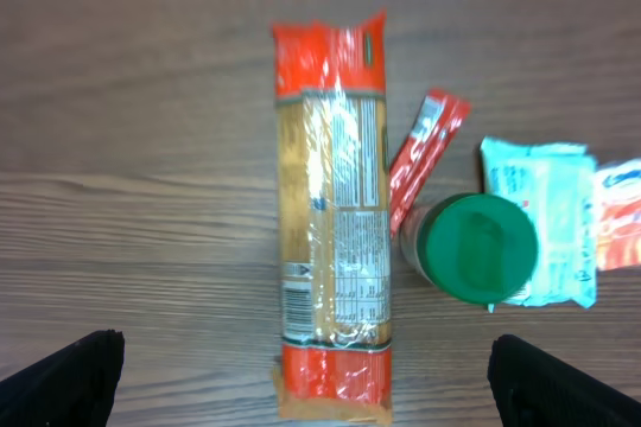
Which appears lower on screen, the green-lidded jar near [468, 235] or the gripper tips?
the gripper tips
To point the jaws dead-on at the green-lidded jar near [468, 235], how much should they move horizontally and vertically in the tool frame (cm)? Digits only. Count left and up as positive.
(-9.3, -3.5)
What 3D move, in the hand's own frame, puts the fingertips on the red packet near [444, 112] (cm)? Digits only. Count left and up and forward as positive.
(-10.3, 1.9, 22.7)
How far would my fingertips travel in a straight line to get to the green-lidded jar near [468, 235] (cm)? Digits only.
16.1
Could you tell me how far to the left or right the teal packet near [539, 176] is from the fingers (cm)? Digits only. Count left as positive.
-16.5
